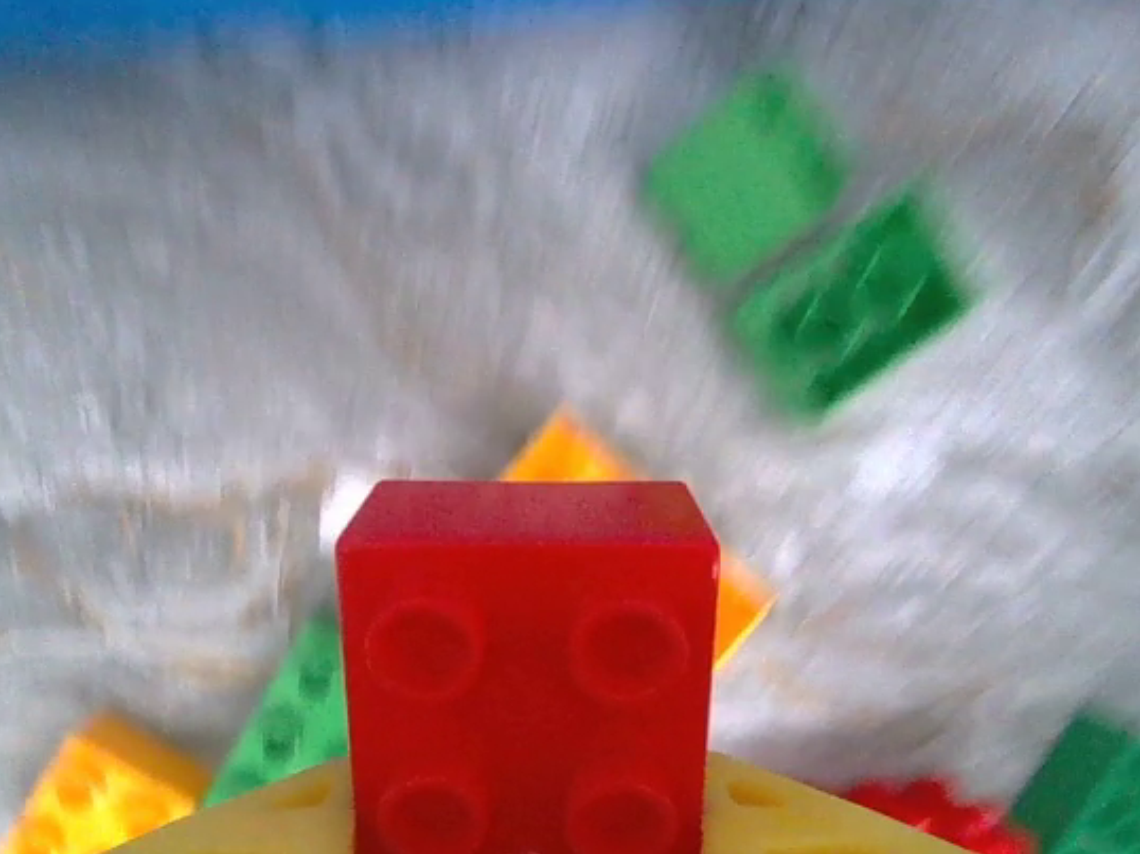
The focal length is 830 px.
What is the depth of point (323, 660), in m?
0.179
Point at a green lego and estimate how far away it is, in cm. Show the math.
Pixel: (757, 170)
Edges: (700, 119), (800, 237)
Size in the image = sqrt((800 - 700)^2 + (237 - 119)^2) = 155 px
Real size ≈ 3.2 cm
Depth = focal length * real size / size in the image = 830 * 3.2 / 155 = 17.1 cm
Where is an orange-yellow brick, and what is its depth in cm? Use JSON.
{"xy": [115, 780], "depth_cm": 17.7}
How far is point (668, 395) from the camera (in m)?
0.201
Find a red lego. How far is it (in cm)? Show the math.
Pixel: (526, 619)
Edges: (352, 741), (704, 741)
Size in the image = 704 - 352 = 352 px
Real size ≈ 2.9 cm
Depth = focal length * real size / size in the image = 830 * 2.9 / 352 = 6.8 cm
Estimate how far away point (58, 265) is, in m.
0.185
